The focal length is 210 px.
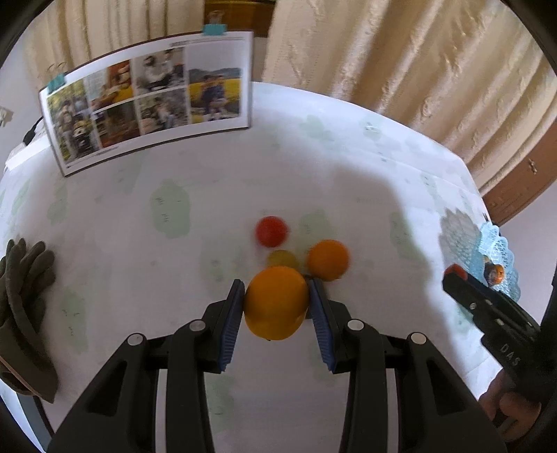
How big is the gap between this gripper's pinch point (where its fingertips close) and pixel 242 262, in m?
0.070

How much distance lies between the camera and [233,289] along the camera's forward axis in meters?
0.105

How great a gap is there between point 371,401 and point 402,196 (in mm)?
303

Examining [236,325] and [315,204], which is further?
[315,204]

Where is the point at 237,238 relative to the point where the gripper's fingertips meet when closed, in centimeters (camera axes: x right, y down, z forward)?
(-3.7, -2.7, 7.2)

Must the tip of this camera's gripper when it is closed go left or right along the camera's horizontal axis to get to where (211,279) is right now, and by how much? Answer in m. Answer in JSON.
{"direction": "left", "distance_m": 0.057}

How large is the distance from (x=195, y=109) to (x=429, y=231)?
0.366 m

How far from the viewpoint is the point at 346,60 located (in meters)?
0.365

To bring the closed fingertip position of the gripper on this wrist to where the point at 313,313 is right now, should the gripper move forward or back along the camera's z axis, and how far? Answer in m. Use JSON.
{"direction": "back", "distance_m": 0.026}

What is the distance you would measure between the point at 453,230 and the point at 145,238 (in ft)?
1.457

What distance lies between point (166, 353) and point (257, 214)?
16.8cm

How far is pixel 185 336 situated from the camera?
2.70 inches

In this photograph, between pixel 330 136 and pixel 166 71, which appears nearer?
pixel 166 71

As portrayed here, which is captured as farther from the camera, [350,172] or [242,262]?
[350,172]

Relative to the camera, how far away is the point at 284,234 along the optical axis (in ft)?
0.642

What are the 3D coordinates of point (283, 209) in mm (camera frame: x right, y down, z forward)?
(7, -22, 227)

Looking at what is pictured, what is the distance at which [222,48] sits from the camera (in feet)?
0.592

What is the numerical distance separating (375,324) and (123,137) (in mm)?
370

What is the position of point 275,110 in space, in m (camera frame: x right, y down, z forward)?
(-0.002, -0.192, 0.307)

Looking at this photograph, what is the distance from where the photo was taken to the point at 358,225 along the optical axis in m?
0.236

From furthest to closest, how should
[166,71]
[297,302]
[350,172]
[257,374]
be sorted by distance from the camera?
[350,172]
[166,71]
[257,374]
[297,302]

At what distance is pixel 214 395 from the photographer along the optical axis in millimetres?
134

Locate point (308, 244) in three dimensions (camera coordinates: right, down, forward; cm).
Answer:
(3.2, 1.4, 21.4)

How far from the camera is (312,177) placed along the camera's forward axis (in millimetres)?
255

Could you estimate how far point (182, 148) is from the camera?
0.241 meters

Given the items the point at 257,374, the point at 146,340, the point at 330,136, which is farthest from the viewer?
the point at 330,136

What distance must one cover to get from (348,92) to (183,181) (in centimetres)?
61.8
